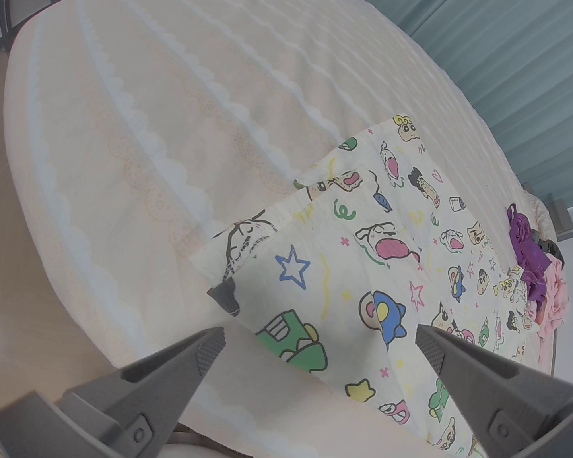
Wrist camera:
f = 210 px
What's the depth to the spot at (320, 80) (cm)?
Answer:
22.7 cm
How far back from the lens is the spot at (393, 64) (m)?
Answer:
0.375 m
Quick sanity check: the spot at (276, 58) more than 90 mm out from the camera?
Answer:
yes
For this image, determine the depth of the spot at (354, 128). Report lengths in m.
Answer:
0.219 m
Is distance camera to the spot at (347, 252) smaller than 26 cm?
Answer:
yes
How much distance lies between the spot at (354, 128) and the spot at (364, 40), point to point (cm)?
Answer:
38.0 cm
